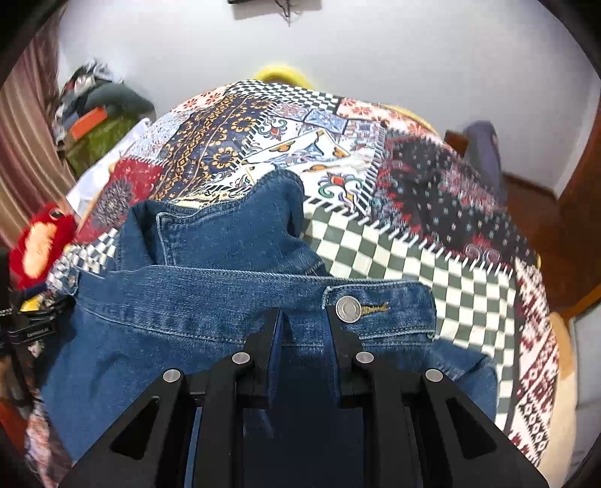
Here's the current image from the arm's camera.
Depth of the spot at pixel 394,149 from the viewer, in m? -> About 0.297 meters
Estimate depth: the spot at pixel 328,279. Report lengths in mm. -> About 126 millimeters
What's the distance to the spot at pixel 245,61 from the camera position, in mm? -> About 859 millimeters
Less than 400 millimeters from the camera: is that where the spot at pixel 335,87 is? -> Nope
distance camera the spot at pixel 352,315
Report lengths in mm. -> About 117 millimeters
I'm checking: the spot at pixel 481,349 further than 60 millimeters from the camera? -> Yep
